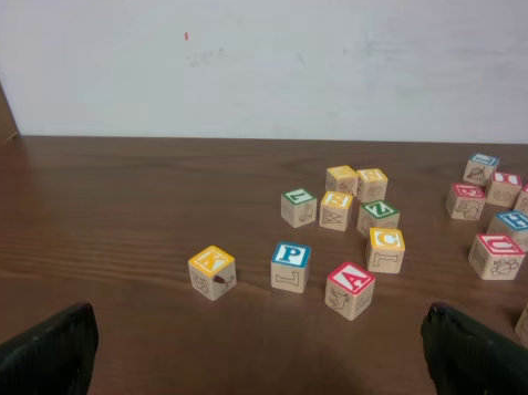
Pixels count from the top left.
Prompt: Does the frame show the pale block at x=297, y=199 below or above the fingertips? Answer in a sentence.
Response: The pale block at x=297, y=199 appears above the fingertips in the frame.

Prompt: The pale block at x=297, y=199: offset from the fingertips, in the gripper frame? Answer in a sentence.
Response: Using the gripper's own axes, the move from the fingertips to the pale block at x=297, y=199 is 44 mm right, 105 mm down and 282 mm forward.

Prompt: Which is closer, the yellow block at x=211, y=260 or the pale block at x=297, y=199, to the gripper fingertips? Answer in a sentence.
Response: The fingertips lie closer to one of the yellow block at x=211, y=260 and the pale block at x=297, y=199: the yellow block.

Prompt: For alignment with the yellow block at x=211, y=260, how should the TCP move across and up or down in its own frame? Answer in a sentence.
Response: The alignment correction needed for the yellow block at x=211, y=260 in gripper coordinates is 39 mm left and 116 mm down.

